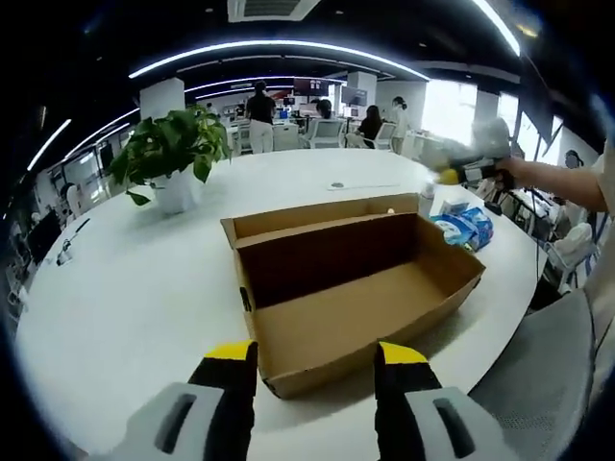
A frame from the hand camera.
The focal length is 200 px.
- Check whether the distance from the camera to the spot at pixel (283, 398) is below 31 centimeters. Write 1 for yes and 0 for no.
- 1
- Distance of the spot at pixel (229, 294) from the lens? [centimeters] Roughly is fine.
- Maybe 28 centimeters.
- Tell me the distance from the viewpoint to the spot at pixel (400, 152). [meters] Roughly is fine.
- The camera is 3.40 meters from the spot at pixel (400, 152).
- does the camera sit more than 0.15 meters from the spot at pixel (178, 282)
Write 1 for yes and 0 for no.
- 1
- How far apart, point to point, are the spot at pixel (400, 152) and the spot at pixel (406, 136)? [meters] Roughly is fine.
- 0.37 meters or so.
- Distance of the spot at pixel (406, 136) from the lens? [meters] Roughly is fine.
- Its depth is about 3.23 meters.
